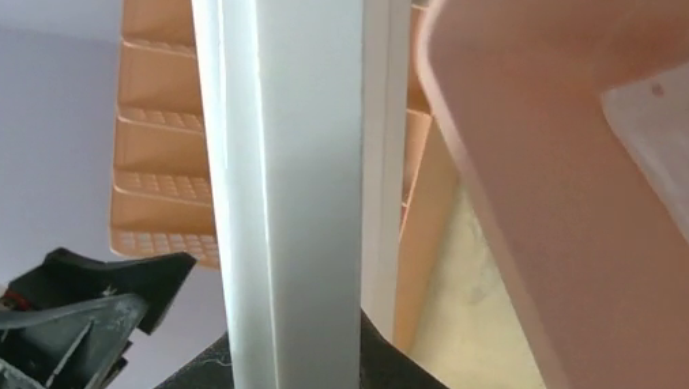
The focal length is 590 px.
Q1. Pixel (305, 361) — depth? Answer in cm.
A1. ~7.1 cm

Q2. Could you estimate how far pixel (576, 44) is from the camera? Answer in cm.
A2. ~33.2 cm

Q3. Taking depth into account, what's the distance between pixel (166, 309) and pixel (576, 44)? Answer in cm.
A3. ~32.4 cm

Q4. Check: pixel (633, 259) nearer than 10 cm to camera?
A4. no

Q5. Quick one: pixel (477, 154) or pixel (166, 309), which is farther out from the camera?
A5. pixel (166, 309)

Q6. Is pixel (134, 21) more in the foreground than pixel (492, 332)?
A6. no

